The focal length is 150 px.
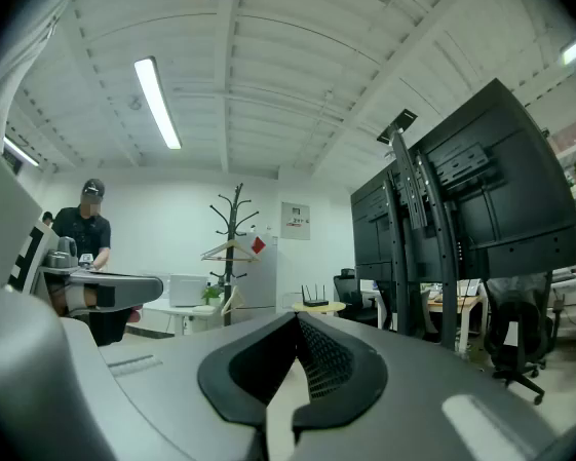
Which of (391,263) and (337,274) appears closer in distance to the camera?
(391,263)

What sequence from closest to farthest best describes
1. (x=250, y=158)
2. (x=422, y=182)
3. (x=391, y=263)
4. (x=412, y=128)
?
1. (x=422, y=182)
2. (x=391, y=263)
3. (x=412, y=128)
4. (x=250, y=158)

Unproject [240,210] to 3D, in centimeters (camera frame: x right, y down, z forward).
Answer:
(-74.2, -30.8, 237.4)

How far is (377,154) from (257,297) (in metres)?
2.758

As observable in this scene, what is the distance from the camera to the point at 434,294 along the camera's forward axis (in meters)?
1.140

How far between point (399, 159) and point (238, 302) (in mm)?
1344

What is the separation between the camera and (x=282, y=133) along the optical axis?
1.989m

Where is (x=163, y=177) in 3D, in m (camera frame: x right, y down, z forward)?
(-2.140, -0.930, 2.208)

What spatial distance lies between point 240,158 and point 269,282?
2079 mm

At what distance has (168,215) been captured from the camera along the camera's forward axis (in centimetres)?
208.6

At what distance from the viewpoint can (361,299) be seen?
2.210 metres

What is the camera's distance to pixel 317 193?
2636 mm

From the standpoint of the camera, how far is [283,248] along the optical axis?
2.215 metres

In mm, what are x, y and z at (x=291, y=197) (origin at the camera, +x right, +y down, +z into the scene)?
(48, -533, 2470)

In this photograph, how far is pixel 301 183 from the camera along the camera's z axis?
260.0 centimetres

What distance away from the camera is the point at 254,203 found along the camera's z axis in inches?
96.68

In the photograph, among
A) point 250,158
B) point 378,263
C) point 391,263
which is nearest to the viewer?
point 391,263

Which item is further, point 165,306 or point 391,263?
point 165,306

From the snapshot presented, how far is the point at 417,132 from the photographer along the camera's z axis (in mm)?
1594

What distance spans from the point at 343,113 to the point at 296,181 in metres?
1.282

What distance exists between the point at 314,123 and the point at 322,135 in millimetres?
230

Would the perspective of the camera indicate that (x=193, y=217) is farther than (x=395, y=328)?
Yes

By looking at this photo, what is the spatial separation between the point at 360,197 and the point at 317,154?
5.328ft
